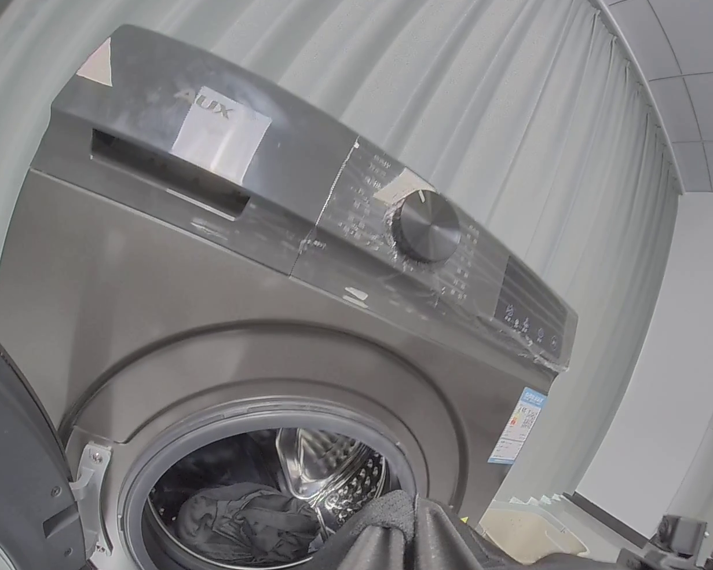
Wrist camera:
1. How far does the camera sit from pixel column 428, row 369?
0.264 meters
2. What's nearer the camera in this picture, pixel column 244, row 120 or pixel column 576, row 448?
pixel column 244, row 120
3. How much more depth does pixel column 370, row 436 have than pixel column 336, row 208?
0.036 meters
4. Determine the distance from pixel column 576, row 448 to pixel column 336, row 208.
2.226 meters
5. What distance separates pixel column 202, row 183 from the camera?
0.192 meters
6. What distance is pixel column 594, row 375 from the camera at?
1.404 meters
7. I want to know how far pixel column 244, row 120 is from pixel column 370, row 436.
0.272 meters
